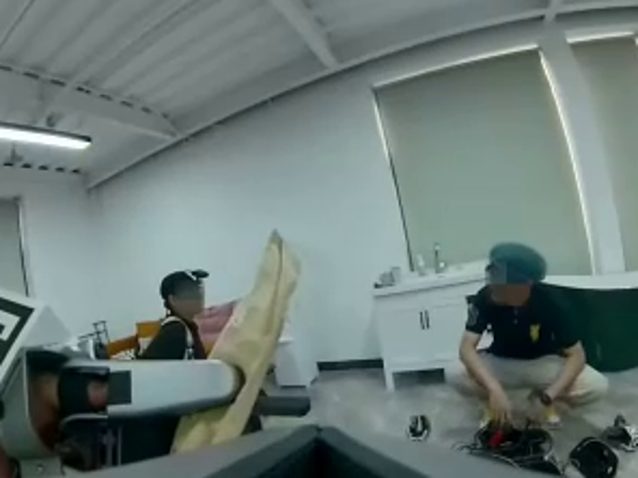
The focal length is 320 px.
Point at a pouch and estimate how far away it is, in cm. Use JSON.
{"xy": [253, 317], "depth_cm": 19.7}
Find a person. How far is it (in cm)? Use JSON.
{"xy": [518, 334], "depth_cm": 137.1}
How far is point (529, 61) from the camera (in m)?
2.321
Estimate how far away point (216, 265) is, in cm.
353.2
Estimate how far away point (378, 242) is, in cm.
292.6
